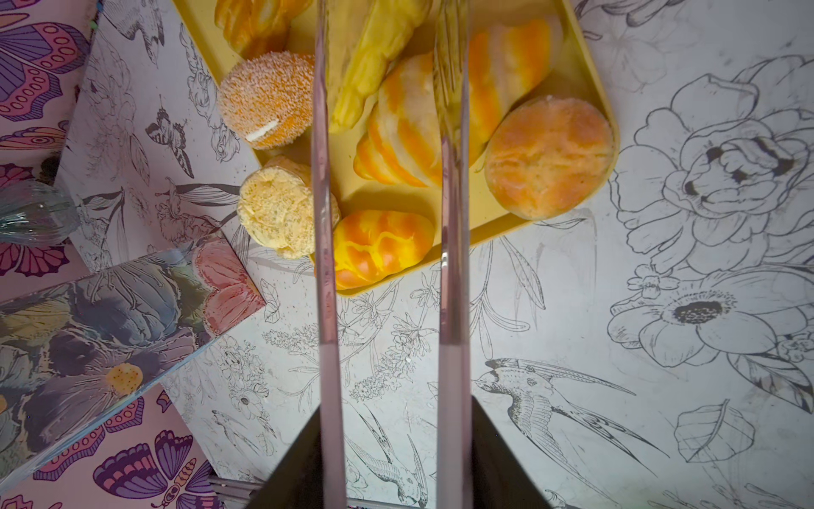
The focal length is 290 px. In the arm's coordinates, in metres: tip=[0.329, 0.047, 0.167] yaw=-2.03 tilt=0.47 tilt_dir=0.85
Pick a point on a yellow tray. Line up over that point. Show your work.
Yellow tray: pixel (572, 80)
Spot straight below the gripper: (489, 253)
Gap right in the picture ≈ 0.037 m
Gap up in the picture ≈ 0.112 m
Picture right, in the arm's axes = (cos(yaw), sin(yaw)) = (cos(-2.03), sin(-2.03)) = (-0.443, -0.896)
Picture up, in the arm's axes = (-sin(yaw), cos(yaw)) = (0.896, -0.443)
Move = gap right · picture right + gap up · picture up = 0.037 · (-0.443, -0.896) + 0.112 · (0.896, -0.443) = (0.084, -0.083) m
New position = tip + move = (0.329, 0.047) + (0.084, -0.083) = (0.413, -0.036) m
Length of the move = √(0.084² + (-0.083)²) = 0.118 m
Lined up to begin with (within 0.02 m)? 0.118 ≥ 0.02, so no
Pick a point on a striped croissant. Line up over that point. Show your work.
Striped croissant: pixel (513, 54)
Spot straight below the gripper: (489, 253)
Gap right in the picture ≈ 0.005 m
Gap up in the picture ≈ 0.122 m
Picture right, in the arm's axes = (cos(yaw), sin(yaw)) = (cos(-2.03), sin(-2.03)) = (-0.443, -0.896)
Picture up, in the arm's axes = (-sin(yaw), cos(yaw)) = (0.896, -0.443)
Move = gap right · picture right + gap up · picture up = 0.005 · (-0.443, -0.896) + 0.122 · (0.896, -0.443) = (0.107, -0.059) m
New position = tip + move = (0.329, 0.047) + (0.107, -0.059) = (0.436, -0.012) m
Length of the move = √(0.107² + (-0.059)²) = 0.122 m
Lined up to begin with (within 0.02 m)? 0.122 ≥ 0.02, so no
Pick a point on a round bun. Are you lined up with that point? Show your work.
Round bun: pixel (549, 152)
Spot straight below the gripper: (489, 253)
Gap right in the picture ≈ 0.031 m
Gap up in the picture ≈ 0.075 m
Picture right, in the arm's axes = (cos(yaw), sin(yaw)) = (cos(-2.03), sin(-2.03)) = (-0.443, -0.896)
Picture up, in the arm's axes = (-sin(yaw), cos(yaw)) = (0.896, -0.443)
Move = gap right · picture right + gap up · picture up = 0.031 · (-0.443, -0.896) + 0.075 · (0.896, -0.443) = (0.053, -0.061) m
New position = tip + move = (0.329, 0.047) + (0.053, -0.061) = (0.382, -0.014) m
Length of the move = √(0.053² + (-0.061)²) = 0.081 m
Lined up (within 0.02 m)? 0.081 ≥ 0.02, so no
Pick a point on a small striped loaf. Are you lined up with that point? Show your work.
Small striped loaf: pixel (383, 241)
Spot straight below the gripper: (489, 253)
Gap right in the picture ≈ -0.078 m
Gap up in the picture ≈ 0.009 m
Picture right, in the arm's axes = (cos(yaw), sin(yaw)) = (cos(-2.03), sin(-2.03)) = (-0.443, -0.896)
Picture up, in the arm's axes = (-sin(yaw), cos(yaw)) = (0.896, -0.443)
Move = gap right · picture right + gap up · picture up = -0.078 · (-0.443, -0.896) + 0.009 · (0.896, -0.443) = (0.043, 0.066) m
New position = tip + move = (0.329, 0.047) + (0.043, 0.066) = (0.372, 0.113) m
Length of the move = √(0.043² + 0.066²) = 0.079 m
Lined up (within 0.02 m)? 0.079 ≥ 0.02, so no
